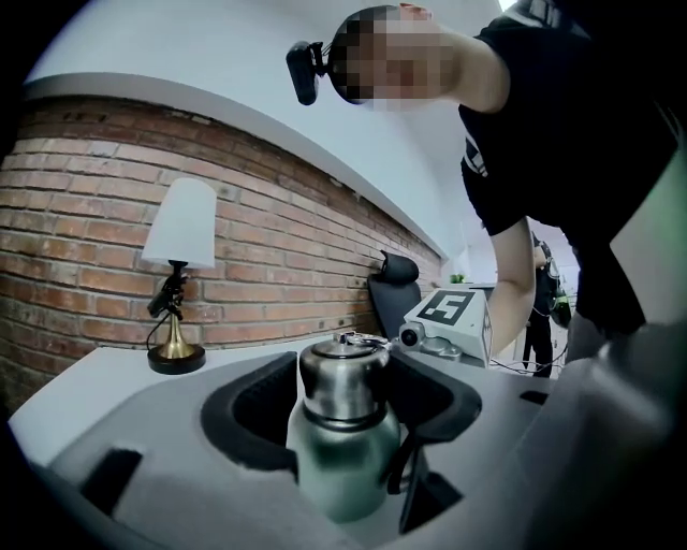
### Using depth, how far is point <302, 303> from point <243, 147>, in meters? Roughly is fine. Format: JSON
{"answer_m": 0.61}

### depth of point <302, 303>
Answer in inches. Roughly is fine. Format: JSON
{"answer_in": 23}

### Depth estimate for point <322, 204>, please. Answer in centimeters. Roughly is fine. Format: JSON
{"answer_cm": 68}

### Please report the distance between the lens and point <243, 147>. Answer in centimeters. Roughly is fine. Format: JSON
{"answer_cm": 43}

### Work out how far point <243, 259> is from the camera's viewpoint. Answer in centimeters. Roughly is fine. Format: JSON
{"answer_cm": 44}

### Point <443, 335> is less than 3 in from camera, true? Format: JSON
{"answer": false}

